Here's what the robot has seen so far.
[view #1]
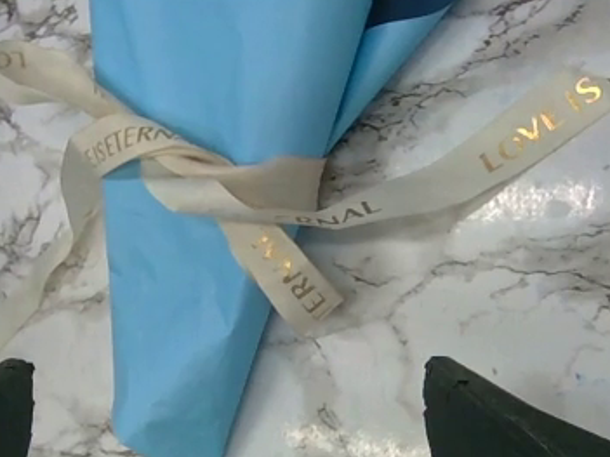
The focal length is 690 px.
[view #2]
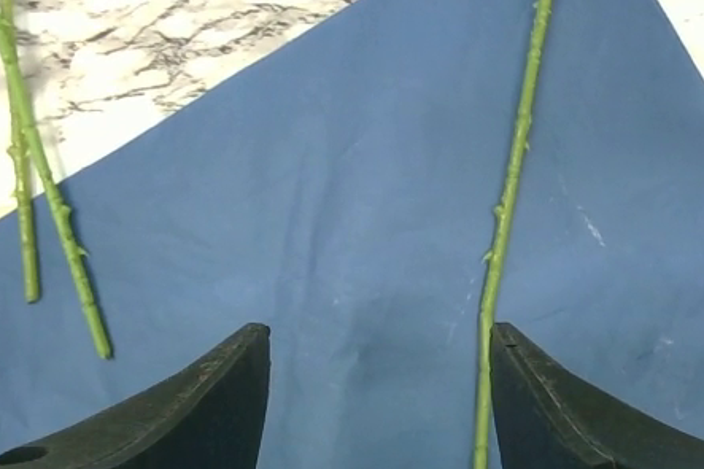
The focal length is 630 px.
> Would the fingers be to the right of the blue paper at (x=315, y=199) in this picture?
yep
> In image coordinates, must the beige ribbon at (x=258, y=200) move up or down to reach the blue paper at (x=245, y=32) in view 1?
up
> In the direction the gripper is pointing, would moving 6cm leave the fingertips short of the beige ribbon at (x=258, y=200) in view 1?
yep
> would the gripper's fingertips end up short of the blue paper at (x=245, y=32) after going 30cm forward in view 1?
nope
